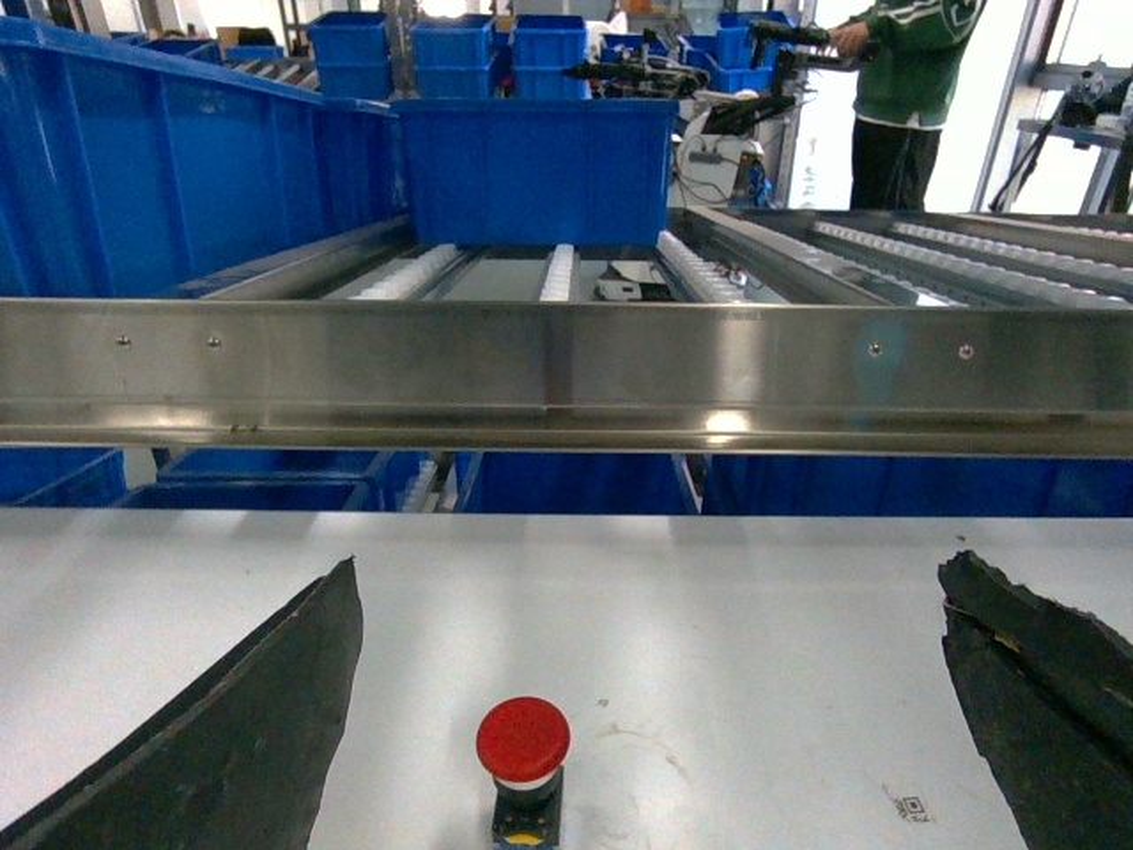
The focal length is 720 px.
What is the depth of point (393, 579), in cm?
47.1
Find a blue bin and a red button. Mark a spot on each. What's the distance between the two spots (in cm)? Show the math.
Blue bin: at (579, 177), depth ≈ 88.1 cm
Red button: at (524, 734), depth ≈ 28.7 cm
Offset in the image plane ≈ 44.1 cm
Depth offset = 88.1 - 28.7 = 59.4 cm
Distance = √(offset in the image plane² + depth offset²) = √(44.1² + 59.4²) = 74.0 cm
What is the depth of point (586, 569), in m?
0.48
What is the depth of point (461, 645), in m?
0.42
